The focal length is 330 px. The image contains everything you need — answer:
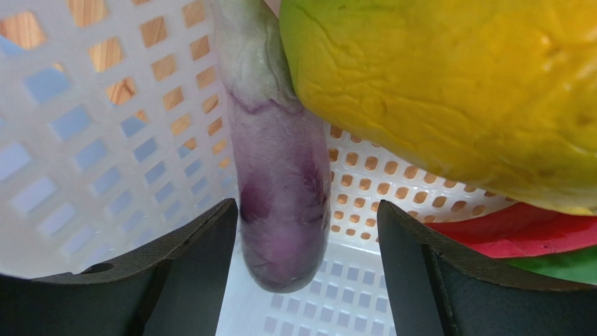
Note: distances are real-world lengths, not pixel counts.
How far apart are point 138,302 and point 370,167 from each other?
0.123 metres

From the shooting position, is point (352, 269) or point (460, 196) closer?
point (460, 196)

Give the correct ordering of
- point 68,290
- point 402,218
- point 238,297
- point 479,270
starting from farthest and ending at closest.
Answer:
point 238,297 > point 402,218 > point 479,270 > point 68,290

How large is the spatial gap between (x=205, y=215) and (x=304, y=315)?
0.125 metres

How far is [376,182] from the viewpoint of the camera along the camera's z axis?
0.170 meters

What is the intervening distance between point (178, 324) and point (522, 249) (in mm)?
142

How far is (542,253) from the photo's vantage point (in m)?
0.135

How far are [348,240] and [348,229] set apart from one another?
1.4 cm

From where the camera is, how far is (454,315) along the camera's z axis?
0.070 m

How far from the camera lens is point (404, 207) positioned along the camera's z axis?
0.178 metres

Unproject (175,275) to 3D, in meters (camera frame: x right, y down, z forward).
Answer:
(-0.030, 0.027, 0.082)

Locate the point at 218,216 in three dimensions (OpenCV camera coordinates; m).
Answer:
(-0.029, 0.018, 0.121)

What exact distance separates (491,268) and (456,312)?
0.014 metres

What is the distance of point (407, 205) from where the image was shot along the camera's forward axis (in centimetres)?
17.6

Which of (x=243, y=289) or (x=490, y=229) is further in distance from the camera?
(x=243, y=289)

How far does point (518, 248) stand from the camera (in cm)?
14.1

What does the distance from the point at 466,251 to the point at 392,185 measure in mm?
81

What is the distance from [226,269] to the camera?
13.1cm

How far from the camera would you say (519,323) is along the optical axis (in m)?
0.051

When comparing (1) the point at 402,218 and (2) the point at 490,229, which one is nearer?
(1) the point at 402,218

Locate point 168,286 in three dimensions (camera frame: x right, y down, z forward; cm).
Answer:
(-3.0, 2.8, 7.7)

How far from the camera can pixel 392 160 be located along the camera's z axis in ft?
0.512

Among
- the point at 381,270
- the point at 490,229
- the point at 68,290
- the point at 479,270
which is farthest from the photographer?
the point at 381,270
